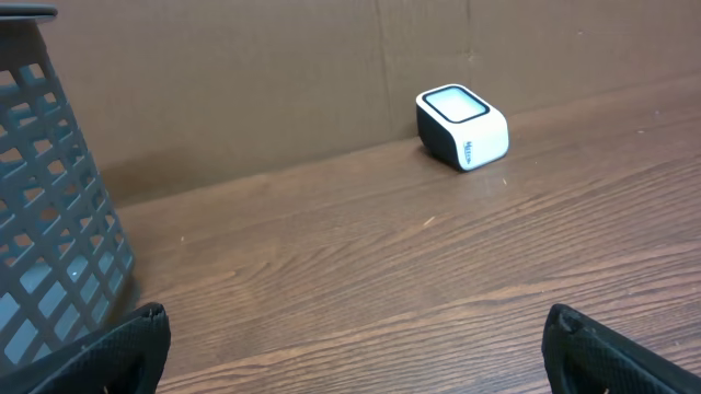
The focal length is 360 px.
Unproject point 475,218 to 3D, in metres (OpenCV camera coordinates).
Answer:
(0.139, 0.023, 0.404)

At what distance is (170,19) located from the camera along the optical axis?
507 mm

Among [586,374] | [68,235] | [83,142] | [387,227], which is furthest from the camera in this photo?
[387,227]

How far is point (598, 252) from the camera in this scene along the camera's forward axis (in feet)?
1.067

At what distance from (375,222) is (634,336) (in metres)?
0.260

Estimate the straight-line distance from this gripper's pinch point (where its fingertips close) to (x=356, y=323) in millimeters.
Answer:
225

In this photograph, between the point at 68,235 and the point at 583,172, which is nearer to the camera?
the point at 68,235

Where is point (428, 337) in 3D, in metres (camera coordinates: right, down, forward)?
(0.060, 0.111, 0.282)

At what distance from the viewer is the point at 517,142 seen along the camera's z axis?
545 mm

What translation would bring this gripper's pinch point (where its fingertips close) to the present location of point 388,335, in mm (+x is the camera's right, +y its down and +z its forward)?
(29, 79, 195)

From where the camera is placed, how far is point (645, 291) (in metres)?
0.281

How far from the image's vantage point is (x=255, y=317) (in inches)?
13.13

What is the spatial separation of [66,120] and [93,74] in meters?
0.281

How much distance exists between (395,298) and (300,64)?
403 millimetres

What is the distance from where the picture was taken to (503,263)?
33.6 centimetres

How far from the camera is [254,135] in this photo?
0.603m

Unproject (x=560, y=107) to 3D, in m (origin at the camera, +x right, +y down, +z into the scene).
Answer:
(0.371, -0.162, 0.633)

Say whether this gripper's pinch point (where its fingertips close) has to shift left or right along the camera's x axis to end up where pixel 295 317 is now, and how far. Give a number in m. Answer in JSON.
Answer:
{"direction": "left", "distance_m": 0.052}

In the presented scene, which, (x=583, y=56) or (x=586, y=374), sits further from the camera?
(x=583, y=56)

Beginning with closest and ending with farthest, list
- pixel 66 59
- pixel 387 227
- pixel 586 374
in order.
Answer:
1. pixel 586 374
2. pixel 387 227
3. pixel 66 59

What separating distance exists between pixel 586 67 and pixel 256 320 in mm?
688

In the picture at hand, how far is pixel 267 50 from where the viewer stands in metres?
0.544

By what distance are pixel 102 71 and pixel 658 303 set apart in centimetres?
71.5

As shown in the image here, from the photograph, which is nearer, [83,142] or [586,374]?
[586,374]

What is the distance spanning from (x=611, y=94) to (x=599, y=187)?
0.348 meters

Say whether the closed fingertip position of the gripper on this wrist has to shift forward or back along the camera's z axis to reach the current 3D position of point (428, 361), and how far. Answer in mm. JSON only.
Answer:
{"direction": "forward", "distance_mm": 169}

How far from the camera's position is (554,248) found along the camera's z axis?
1.113 feet
